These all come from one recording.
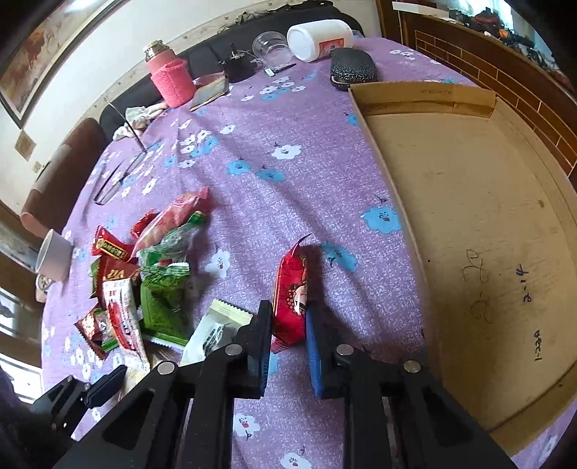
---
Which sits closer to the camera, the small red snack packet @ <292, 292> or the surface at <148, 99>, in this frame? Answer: the small red snack packet @ <292, 292>
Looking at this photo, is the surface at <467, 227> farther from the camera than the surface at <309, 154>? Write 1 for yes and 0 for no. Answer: 0
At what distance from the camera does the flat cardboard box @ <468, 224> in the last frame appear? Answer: approx. 4.6 inches
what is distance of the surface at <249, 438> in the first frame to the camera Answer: approx. 3.9 inches
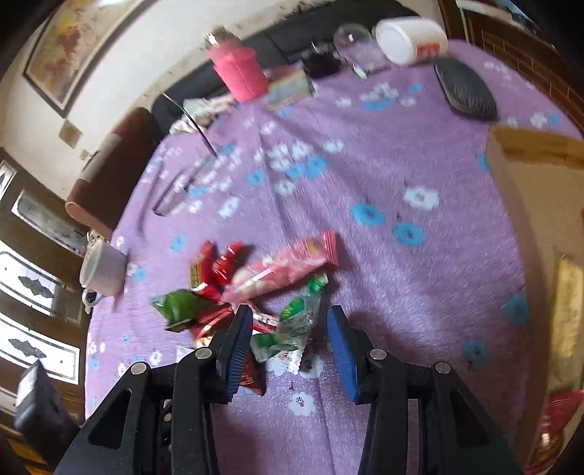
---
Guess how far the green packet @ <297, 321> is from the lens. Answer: approx. 5.3 inches
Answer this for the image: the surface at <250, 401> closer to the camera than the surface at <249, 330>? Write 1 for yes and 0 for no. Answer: 0
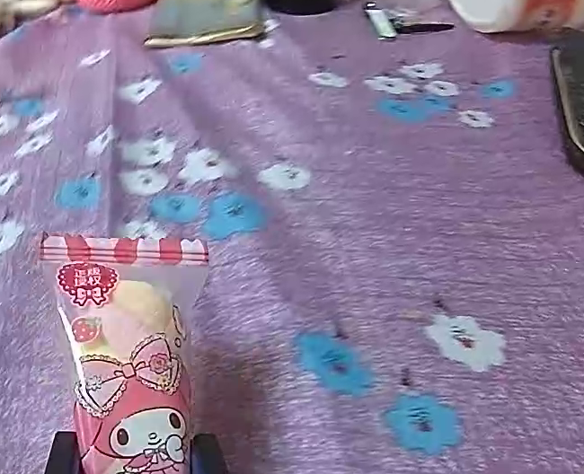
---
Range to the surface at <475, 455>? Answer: approx. 5.8 inches
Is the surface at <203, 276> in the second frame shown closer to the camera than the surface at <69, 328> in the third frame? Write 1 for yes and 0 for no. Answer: 0
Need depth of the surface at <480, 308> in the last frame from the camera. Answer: approx. 7.4 inches
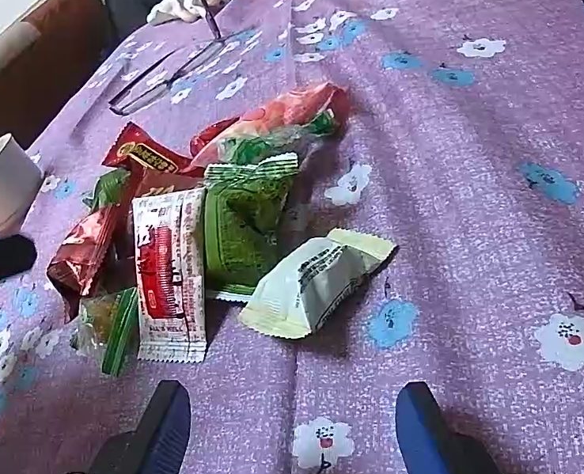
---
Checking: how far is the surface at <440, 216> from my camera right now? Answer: approx. 7.0 inches
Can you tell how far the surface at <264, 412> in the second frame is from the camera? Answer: approx. 5.1 inches
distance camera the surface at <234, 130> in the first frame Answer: approx. 9.4 inches
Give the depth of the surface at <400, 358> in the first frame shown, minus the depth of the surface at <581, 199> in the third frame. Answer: -5.5 inches
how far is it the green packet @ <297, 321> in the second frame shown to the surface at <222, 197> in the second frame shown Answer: approx. 7.0 inches
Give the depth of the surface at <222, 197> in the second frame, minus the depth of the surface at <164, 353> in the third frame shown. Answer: 5.4 inches
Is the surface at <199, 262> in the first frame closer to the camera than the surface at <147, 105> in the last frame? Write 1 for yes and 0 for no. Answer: 1
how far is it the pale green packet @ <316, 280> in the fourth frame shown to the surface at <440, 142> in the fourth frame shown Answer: approx. 3.5 inches
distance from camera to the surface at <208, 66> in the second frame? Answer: approx. 38.2 inches
